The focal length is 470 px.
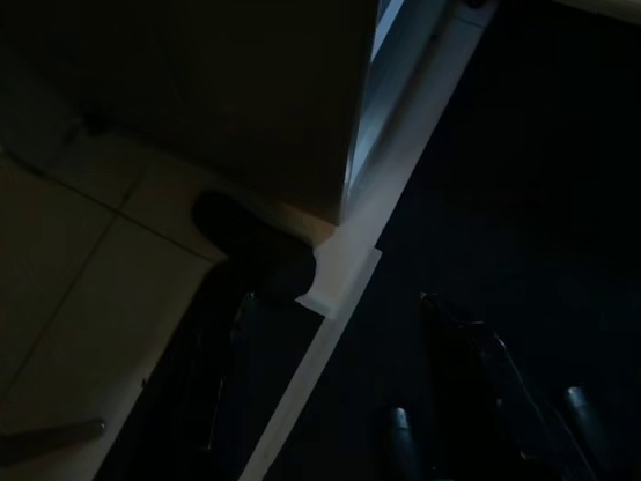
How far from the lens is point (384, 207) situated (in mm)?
615

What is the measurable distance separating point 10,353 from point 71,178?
9.31 inches

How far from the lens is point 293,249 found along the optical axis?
59.7 cm

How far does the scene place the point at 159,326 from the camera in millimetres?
578

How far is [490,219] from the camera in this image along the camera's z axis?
0.610 metres

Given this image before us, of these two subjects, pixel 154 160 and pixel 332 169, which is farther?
pixel 154 160

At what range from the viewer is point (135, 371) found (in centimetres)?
56.3

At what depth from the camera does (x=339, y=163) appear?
16.11 inches

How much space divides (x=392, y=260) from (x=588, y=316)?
0.240 m

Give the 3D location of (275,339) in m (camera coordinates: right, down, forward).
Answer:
(-0.054, 0.119, 0.571)

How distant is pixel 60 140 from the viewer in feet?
2.089

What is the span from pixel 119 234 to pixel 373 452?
1.353ft

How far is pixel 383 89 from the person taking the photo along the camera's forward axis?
1.849ft

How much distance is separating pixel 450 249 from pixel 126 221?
42.1 centimetres

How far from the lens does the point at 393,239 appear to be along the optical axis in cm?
60.4

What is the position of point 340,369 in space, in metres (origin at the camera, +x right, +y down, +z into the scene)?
(0.024, 0.152, 0.561)

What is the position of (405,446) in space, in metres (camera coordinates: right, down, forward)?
(0.094, 0.230, 0.531)

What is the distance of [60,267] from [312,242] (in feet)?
1.078

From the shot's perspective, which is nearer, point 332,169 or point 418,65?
point 332,169

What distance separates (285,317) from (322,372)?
0.259ft
